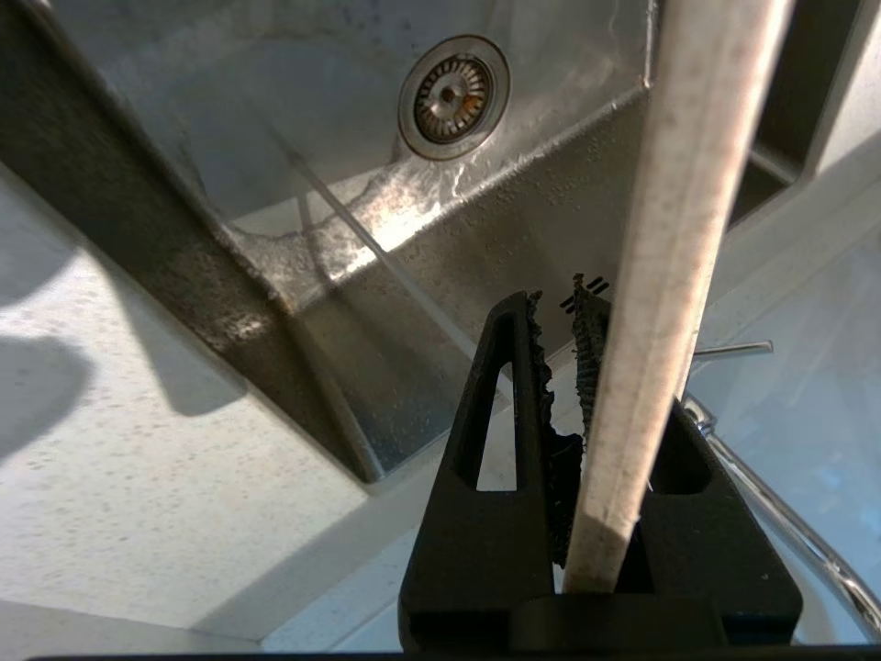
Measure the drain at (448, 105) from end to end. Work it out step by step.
True size ≈ 11.8 cm
Opposite edges: (417, 152), (490, 43)
Size in pixels = √((490 − 417)² + (152 − 43)²) = 131 px
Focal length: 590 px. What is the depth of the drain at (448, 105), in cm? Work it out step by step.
Depth = focal length × true size ÷ size in pixels = 590 × 11.8 ÷ 131 = 53.1 cm
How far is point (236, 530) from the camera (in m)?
0.389
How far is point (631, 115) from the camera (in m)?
0.648
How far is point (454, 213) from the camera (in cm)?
60.1
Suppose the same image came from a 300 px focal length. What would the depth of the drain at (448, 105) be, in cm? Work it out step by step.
Depth = focal length × true size ÷ size in pixels = 300 × 11.8 ÷ 131 = 27.0 cm
